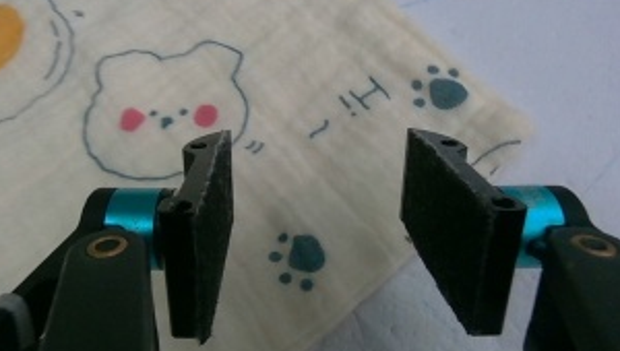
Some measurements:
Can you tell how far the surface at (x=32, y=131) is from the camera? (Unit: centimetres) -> 13.6cm
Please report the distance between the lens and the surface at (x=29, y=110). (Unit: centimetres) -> 13.8cm
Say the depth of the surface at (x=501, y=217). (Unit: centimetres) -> 6.9cm
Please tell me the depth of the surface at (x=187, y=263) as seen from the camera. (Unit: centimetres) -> 7.0cm
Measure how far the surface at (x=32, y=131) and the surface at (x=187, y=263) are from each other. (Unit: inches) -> 3.9in
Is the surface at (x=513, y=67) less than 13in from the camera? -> Yes
